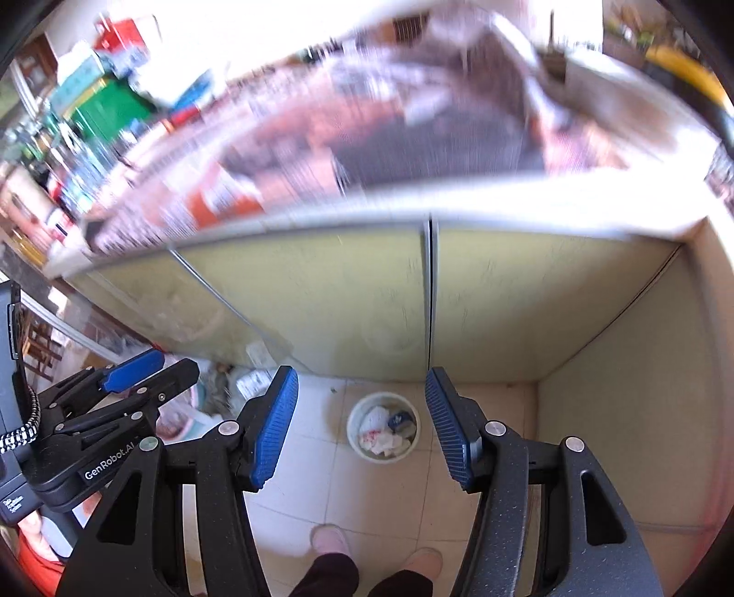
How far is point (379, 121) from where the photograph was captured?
8.37 inches

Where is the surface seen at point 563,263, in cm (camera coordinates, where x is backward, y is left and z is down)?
(-22.7, -20.4, -4.0)

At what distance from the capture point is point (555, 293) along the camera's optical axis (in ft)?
0.900

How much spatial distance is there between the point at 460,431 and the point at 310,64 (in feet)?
2.212

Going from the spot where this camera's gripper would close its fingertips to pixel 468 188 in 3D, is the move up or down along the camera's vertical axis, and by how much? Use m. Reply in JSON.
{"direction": "up", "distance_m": 0.110}

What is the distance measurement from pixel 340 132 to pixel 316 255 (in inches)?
4.91

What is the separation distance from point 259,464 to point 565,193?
218 millimetres

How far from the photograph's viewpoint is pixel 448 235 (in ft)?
0.754

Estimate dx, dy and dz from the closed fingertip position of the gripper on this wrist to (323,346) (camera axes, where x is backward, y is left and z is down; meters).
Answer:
(-0.443, 0.075, 0.050)

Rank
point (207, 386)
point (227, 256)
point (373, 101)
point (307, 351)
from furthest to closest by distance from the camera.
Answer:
point (207, 386)
point (307, 351)
point (227, 256)
point (373, 101)

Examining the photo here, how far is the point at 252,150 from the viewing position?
0.240 metres

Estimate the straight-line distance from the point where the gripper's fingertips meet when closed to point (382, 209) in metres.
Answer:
0.117

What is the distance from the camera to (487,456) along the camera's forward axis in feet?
0.211

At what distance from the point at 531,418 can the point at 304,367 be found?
677mm

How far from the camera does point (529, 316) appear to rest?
33.1cm

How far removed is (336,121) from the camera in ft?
0.756

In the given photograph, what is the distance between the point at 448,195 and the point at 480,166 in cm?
3.1

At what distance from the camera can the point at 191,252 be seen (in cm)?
30.1

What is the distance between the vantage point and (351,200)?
0.599 ft

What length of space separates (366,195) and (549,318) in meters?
0.314

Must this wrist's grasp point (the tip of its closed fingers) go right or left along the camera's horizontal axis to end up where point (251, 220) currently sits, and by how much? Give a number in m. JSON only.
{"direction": "left", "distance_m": 0.087}

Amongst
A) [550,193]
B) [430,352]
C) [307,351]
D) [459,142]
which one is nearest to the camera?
[550,193]

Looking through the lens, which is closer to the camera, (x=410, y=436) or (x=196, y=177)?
(x=196, y=177)

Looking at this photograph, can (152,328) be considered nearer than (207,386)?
Yes

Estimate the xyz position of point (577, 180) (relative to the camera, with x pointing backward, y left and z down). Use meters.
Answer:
(-0.137, -0.150, -0.084)

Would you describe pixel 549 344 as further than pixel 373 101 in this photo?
Yes

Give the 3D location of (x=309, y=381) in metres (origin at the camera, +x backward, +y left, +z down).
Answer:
(-0.897, 0.162, 0.257)
